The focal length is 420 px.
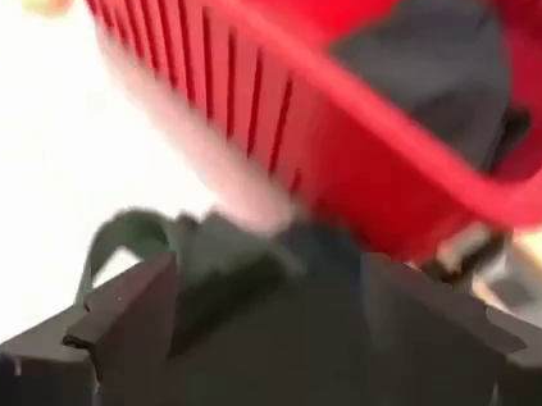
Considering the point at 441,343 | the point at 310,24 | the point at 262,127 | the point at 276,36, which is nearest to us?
the point at 441,343

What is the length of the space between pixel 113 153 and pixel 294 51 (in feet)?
0.90

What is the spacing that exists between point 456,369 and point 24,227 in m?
0.44

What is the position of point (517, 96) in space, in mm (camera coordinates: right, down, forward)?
(279, -122, 500)

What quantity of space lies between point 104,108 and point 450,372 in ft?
1.59

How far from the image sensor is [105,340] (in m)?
0.06

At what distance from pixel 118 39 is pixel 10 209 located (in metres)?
0.24

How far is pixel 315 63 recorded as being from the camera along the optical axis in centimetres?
26.2

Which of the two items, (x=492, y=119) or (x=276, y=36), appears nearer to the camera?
(x=276, y=36)

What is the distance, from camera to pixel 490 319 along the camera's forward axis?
7.2cm

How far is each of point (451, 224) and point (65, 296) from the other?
0.34 meters

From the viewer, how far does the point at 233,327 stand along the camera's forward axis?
32.1 cm

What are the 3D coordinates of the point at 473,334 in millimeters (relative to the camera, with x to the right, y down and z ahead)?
(31, 20, 67)

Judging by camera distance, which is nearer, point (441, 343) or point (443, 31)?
point (441, 343)

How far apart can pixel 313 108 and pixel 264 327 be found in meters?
0.17

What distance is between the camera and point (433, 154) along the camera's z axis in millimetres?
242

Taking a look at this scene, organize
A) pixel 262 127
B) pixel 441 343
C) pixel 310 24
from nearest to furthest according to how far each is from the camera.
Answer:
pixel 441 343, pixel 262 127, pixel 310 24

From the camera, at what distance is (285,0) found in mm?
572

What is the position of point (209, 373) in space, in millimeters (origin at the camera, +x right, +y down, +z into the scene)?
(-46, 127, 307)

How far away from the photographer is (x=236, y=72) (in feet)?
1.10

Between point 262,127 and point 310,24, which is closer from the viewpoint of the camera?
point 262,127

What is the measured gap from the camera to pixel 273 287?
0.33 metres

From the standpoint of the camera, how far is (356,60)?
0.49m
